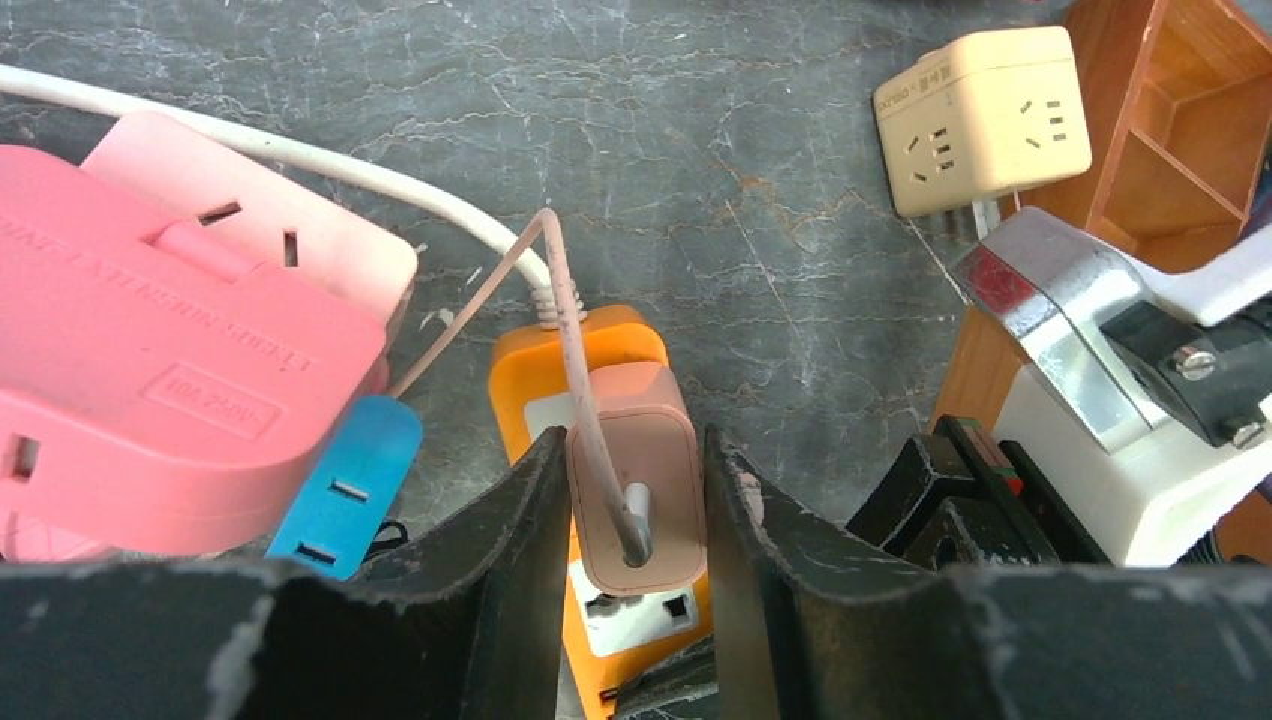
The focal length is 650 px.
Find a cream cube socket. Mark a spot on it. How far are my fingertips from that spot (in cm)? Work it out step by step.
Where the fingertips would meet: at (637, 443), depth: about 14.9 cm
Cream cube socket: at (978, 113), depth: about 23.2 cm
Forward = object depth - fingertip depth = 23.2 - 14.9 = 8.3 cm
Right of the fingertips: about 12.2 cm
Down from the fingertips: about -10.8 cm
Straight-line distance = sqrt(forward^2 + right^2 + down^2) = sqrt(8.3^2 + 12.2^2 + (-10.8)^2) = 18.3 cm
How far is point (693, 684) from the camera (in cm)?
17.6
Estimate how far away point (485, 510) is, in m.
0.10
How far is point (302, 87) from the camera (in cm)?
20.7
